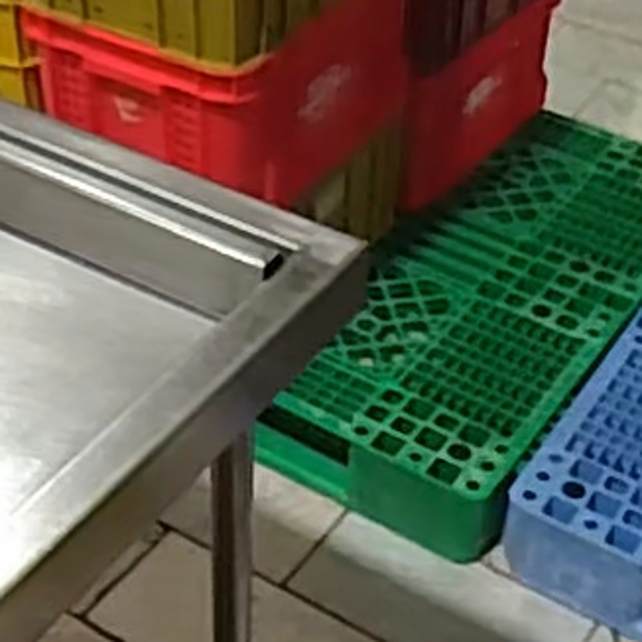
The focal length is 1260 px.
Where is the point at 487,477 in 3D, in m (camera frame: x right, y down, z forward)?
(0.232, 0.218, 1.737)

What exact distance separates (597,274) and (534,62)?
1.592 feet

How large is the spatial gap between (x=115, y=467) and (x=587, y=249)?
1.521m

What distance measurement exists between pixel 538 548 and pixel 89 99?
857 mm

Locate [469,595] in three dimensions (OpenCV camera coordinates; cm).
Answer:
(20.8, 38.4, 173.2)

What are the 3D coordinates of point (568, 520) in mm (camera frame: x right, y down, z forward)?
(334, 270, 1680)

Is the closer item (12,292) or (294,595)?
(12,292)

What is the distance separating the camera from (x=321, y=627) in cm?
175.0

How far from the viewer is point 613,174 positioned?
92.34 inches

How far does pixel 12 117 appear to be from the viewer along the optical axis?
1128mm

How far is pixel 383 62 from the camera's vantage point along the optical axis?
193.0 cm

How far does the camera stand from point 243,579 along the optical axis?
1.140 m

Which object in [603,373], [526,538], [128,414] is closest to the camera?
[128,414]

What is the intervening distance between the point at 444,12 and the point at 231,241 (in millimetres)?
1200

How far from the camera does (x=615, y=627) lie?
1.696 meters

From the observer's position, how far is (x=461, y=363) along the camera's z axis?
1.933 metres

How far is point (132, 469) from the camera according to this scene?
77.3 centimetres

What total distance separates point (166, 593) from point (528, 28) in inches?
47.55

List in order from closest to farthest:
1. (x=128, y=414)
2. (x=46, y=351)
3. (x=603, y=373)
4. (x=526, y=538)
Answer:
(x=128, y=414), (x=46, y=351), (x=526, y=538), (x=603, y=373)

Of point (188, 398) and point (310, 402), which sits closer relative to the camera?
point (188, 398)

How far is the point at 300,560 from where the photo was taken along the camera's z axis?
5.907ft

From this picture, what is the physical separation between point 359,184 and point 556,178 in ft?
1.651

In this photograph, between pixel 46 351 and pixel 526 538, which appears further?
pixel 526 538
